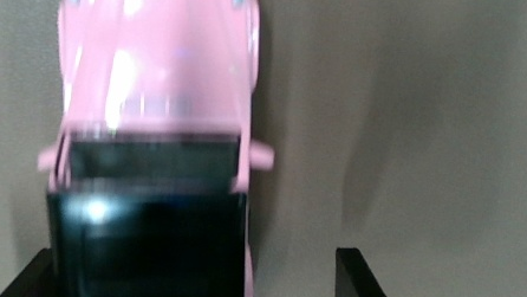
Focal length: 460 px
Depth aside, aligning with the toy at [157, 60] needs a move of 0.9 cm left and 7.2 cm up.
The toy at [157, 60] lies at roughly 12.1 cm from the camera.
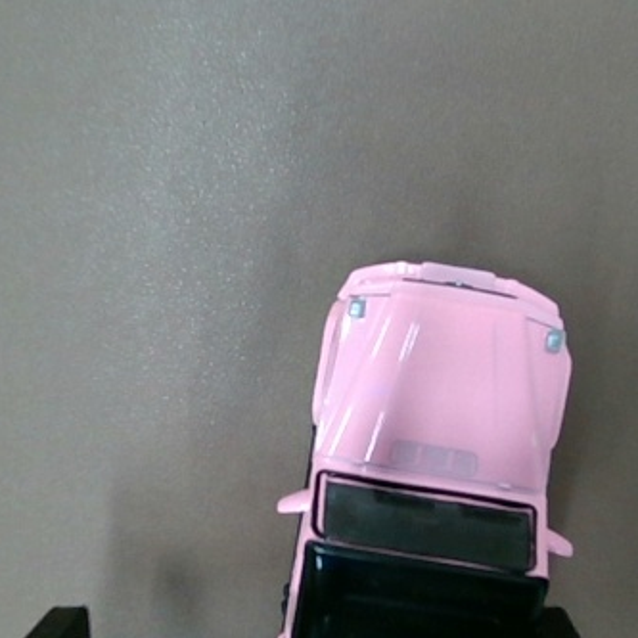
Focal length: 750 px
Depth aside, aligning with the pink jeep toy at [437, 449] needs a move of 2.6 cm right and 4.3 cm up.
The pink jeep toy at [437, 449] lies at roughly 14.3 cm from the camera.
